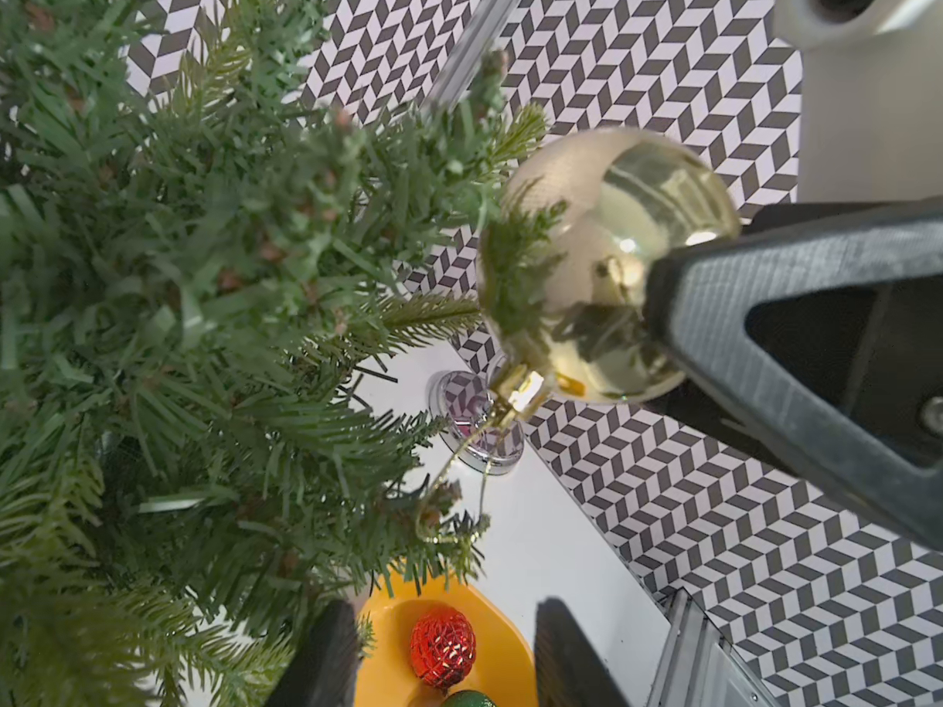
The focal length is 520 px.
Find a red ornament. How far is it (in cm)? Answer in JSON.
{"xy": [441, 647], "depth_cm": 43.0}
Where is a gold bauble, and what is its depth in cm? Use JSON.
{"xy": [648, 202], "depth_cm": 10.3}
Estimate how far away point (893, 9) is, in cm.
12.1
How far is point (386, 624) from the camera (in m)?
0.452
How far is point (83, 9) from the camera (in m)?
0.096
